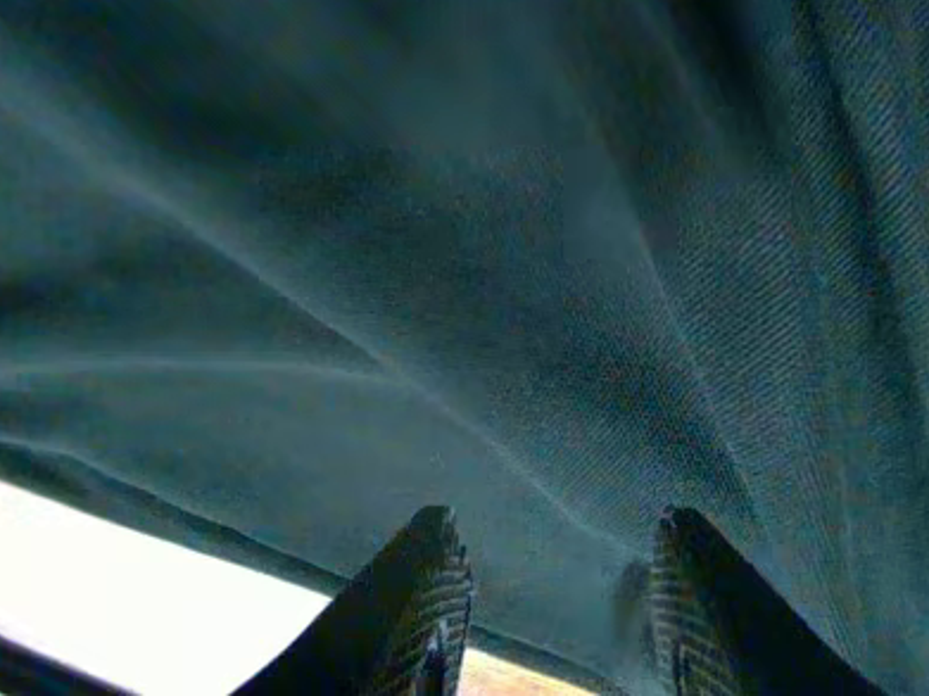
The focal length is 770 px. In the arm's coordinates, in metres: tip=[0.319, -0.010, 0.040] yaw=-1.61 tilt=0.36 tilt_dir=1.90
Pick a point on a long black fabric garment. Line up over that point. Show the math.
Long black fabric garment: pixel (554, 186)
Going straight down, the gripper lands at: (654, 319)
Gap right in the picture: about -0.019 m
Gap up in the picture: about 0.022 m
Picture right, in the arm's axes = (cos(yaw), sin(yaw)) = (cos(-1.61), sin(-1.61)) = (-0.039, -0.999)
Picture up, in the arm's axes = (-sin(yaw), cos(yaw)) = (0.999, -0.039)
Move = gap right * picture right + gap up * picture up = -0.019 * (-0.039, -0.999) + 0.022 * (0.999, -0.039) = (0.023, 0.018) m
Target = tip + move = (0.319, -0.010) + (0.023, 0.018) = (0.342, 0.008) m
Length of the move = sqrt(0.023^2 + 0.018^2) = 0.029 m
Lined up to begin with (within 0.02 m)? 0.029 >= 0.02, so no
